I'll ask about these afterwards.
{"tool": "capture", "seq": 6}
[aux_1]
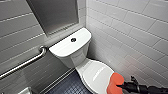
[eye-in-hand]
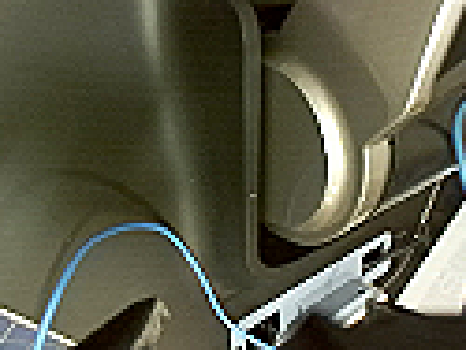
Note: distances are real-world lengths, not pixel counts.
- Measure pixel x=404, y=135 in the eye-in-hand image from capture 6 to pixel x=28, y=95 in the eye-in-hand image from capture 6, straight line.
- 18 cm
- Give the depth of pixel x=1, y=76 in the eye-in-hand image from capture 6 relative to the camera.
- 14 cm
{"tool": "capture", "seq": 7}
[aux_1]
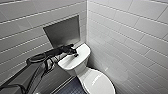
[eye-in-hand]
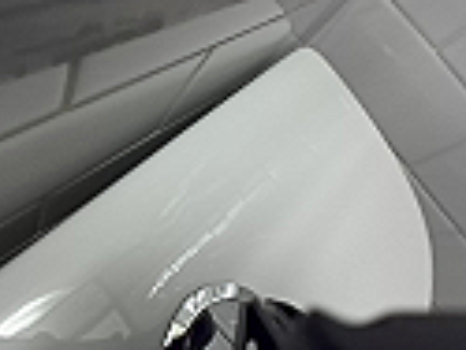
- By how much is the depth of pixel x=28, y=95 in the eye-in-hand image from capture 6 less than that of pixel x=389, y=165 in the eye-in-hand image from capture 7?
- 11 cm
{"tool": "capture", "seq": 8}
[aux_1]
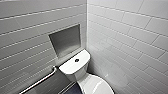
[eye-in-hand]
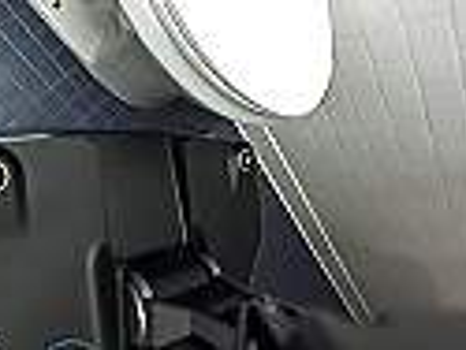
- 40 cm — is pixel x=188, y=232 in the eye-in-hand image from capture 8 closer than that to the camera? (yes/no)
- No
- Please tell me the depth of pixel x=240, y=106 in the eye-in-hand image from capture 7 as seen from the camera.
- 21 cm
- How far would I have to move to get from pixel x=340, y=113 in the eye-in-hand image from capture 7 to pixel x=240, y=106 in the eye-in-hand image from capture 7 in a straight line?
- 9 cm
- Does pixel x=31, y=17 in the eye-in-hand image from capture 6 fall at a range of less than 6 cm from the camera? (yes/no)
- No
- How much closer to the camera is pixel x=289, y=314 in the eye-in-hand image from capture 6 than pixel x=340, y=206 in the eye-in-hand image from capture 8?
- 98 cm
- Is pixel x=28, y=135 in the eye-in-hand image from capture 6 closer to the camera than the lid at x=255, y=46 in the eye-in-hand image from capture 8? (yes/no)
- Yes
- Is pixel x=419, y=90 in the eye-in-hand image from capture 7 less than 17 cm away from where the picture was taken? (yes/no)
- No
